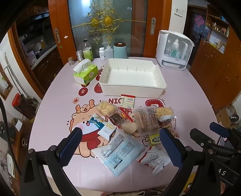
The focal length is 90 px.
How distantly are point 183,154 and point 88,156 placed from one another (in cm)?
33.7

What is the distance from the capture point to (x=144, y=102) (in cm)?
44.4

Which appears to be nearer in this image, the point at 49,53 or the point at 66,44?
the point at 66,44

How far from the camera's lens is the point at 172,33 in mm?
426

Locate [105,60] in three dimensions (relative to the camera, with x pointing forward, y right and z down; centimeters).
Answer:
(69.9, -11.5, -33.8)

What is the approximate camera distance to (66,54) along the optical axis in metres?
0.679

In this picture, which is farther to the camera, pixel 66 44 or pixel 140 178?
pixel 66 44

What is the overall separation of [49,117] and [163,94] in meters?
0.633

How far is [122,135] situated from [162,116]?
172 millimetres

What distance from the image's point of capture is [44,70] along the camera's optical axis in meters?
1.104

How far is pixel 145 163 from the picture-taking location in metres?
0.257

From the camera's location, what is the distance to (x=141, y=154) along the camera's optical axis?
0.921 ft

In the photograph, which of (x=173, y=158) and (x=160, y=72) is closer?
(x=173, y=158)

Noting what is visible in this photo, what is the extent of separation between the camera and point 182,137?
1.072 ft

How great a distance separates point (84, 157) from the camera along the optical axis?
29.1cm

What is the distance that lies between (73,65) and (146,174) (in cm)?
88.2

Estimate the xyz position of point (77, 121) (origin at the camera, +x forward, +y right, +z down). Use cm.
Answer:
(38.1, -18.8, 8.9)
